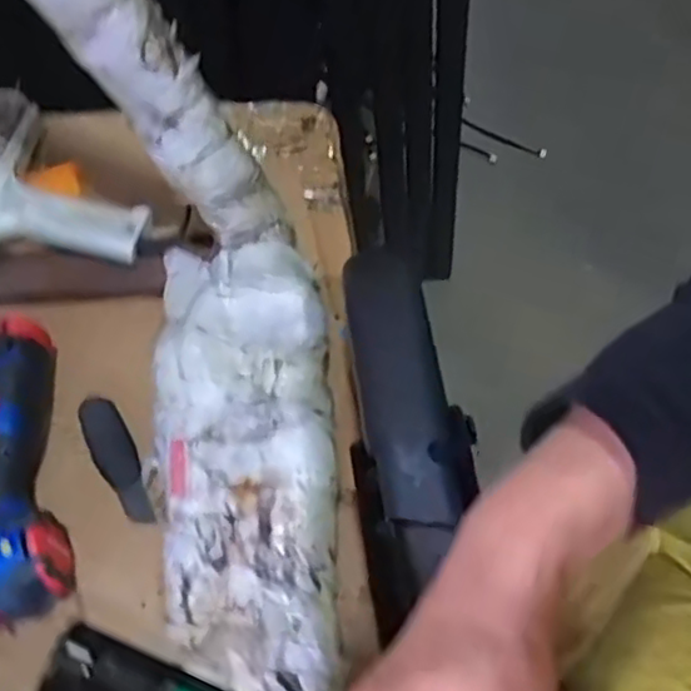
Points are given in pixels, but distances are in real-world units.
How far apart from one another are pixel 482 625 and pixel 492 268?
200.7 centimetres

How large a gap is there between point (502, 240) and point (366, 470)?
184.2cm

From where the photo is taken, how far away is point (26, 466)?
529 mm

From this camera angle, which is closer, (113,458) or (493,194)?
(113,458)

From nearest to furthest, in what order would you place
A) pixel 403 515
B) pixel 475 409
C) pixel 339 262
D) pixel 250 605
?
1. pixel 403 515
2. pixel 250 605
3. pixel 339 262
4. pixel 475 409

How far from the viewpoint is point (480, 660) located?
30.0 cm

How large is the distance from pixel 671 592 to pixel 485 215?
1859 mm

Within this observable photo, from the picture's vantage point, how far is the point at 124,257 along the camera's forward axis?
606 millimetres

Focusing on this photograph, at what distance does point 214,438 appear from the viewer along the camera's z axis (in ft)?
1.738

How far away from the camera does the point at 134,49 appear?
44.2cm

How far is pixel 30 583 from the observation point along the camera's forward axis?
18.46 inches

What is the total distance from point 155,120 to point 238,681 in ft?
1.125

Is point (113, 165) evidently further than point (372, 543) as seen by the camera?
Yes

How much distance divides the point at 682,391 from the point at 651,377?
12 mm

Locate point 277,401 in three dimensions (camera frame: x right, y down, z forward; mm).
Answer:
(-46, 37, 533)

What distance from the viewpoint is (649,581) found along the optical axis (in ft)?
1.233

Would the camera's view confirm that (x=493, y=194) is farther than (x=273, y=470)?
Yes

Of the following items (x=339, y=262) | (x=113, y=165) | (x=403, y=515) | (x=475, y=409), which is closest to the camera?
(x=403, y=515)

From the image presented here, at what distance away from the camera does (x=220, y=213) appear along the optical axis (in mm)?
587

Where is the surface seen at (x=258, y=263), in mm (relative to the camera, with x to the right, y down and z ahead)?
(-65, -61, 582)

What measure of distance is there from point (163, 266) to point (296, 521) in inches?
9.48

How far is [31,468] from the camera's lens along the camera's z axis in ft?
1.754

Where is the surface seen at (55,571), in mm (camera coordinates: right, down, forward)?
(-178, 139, 478)
